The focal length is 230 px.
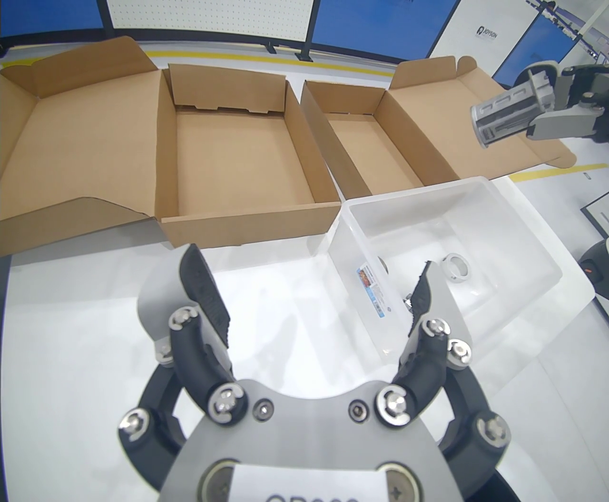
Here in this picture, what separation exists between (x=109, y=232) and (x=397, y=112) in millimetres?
563

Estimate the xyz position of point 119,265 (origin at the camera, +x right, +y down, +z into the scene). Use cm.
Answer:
(-21.2, 1.4, 25.9)

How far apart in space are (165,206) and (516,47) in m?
3.073

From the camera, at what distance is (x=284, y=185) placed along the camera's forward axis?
1.219ft

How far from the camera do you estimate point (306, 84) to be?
424 mm

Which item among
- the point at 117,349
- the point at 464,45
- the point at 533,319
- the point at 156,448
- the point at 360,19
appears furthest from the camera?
the point at 464,45

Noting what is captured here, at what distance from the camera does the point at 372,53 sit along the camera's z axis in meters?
1.519

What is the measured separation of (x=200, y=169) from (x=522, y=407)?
0.589m

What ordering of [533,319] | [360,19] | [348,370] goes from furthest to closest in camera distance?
[360,19]
[533,319]
[348,370]

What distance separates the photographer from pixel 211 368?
0.073 meters

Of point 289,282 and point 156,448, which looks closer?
point 156,448

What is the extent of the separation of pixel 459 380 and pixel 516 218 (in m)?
0.378

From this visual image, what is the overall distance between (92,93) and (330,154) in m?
0.371

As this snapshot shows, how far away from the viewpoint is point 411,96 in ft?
1.574

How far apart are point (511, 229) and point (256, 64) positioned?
43.80 inches

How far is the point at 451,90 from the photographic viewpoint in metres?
0.492

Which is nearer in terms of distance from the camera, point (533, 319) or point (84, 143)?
point (84, 143)

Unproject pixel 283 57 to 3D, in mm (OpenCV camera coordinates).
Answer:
(-82, -960, 1074)

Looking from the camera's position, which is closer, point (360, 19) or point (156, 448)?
point (156, 448)

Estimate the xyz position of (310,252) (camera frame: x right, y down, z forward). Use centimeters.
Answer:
(1.6, -0.1, 32.8)

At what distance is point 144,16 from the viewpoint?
2.798 ft

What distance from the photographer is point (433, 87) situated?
0.495 m

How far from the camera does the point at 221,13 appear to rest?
0.953 meters
